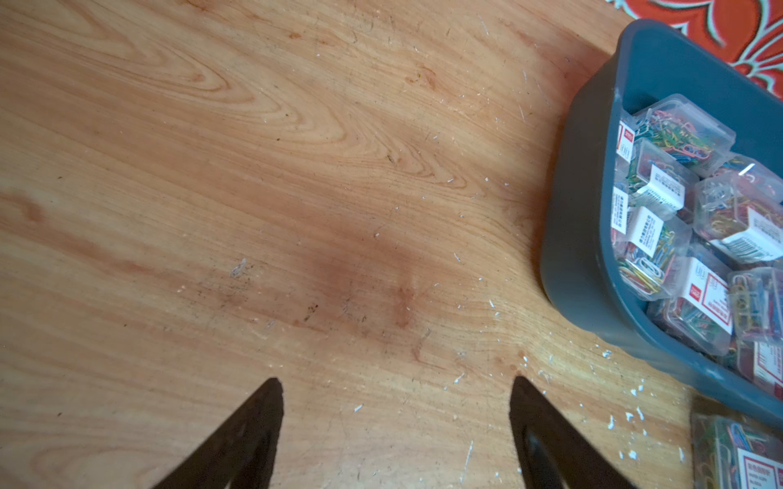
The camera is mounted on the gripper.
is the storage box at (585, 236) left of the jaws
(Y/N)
N
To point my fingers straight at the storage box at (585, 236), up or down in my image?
up
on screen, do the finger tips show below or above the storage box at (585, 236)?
below
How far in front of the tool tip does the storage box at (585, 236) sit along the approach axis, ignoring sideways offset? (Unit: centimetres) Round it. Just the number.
8
